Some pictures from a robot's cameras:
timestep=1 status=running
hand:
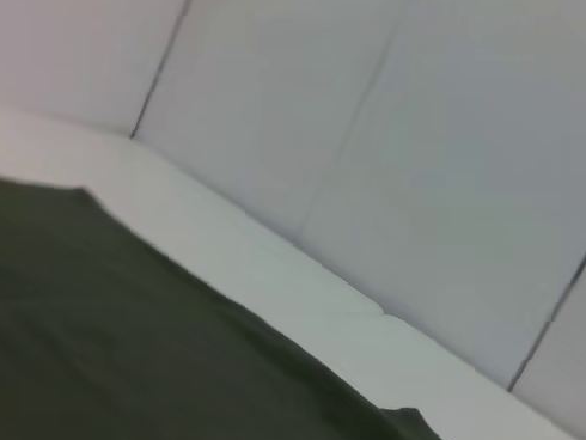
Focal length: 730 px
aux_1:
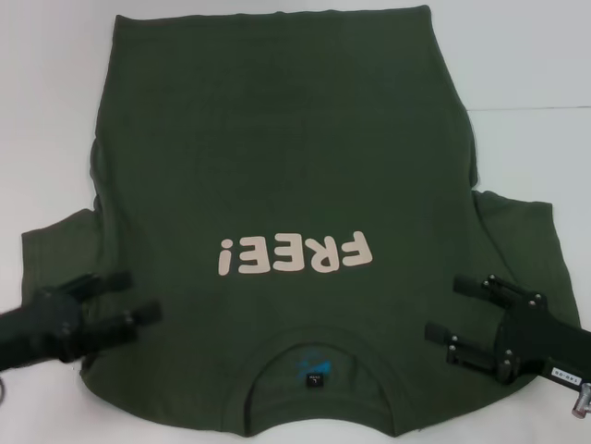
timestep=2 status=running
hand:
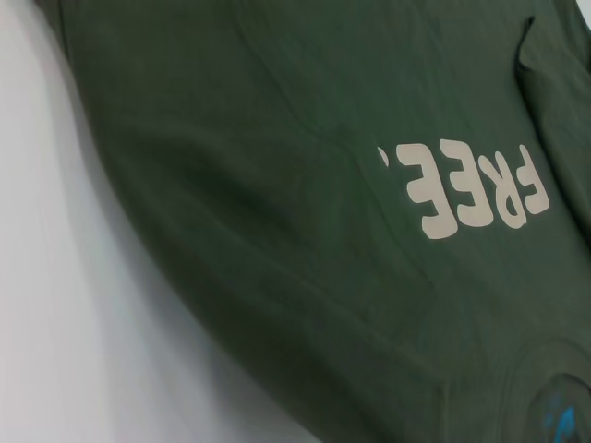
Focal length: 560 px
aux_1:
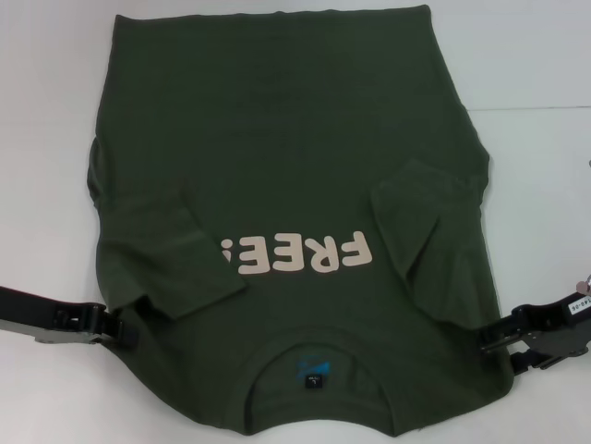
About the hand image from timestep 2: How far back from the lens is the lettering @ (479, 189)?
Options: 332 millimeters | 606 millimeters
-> 332 millimeters
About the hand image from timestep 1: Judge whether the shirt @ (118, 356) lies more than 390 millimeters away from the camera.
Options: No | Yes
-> Yes
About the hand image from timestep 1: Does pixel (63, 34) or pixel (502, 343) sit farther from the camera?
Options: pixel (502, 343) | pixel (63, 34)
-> pixel (63, 34)
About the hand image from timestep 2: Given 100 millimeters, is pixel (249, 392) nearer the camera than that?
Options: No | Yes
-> No
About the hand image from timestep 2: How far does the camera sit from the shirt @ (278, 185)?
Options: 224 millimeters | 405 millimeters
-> 224 millimeters
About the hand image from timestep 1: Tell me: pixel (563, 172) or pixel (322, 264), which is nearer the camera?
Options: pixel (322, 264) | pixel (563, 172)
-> pixel (563, 172)
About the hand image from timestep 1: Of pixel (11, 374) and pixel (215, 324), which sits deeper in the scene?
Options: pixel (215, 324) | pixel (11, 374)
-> pixel (215, 324)
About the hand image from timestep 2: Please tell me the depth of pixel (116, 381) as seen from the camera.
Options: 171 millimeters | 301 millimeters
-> 171 millimeters
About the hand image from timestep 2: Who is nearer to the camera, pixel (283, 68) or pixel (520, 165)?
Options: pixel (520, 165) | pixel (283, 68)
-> pixel (283, 68)
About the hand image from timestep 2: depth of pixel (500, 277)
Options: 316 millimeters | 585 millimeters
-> 316 millimeters
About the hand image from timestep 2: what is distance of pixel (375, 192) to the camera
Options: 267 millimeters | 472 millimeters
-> 267 millimeters
